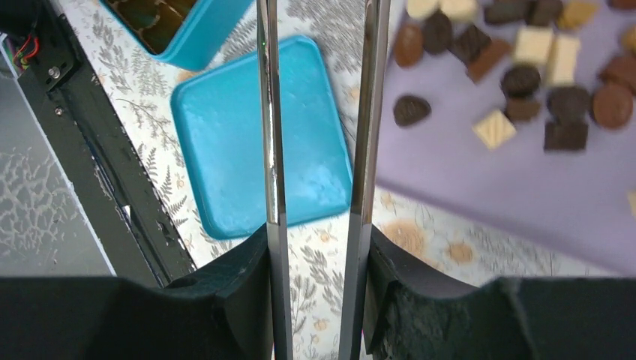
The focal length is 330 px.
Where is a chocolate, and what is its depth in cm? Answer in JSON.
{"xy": [613, 103], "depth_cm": 24.2}
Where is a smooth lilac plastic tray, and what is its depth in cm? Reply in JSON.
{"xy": [550, 196], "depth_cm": 27.5}
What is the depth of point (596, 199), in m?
0.265
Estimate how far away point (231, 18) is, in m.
0.333
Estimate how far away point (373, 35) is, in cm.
9.2
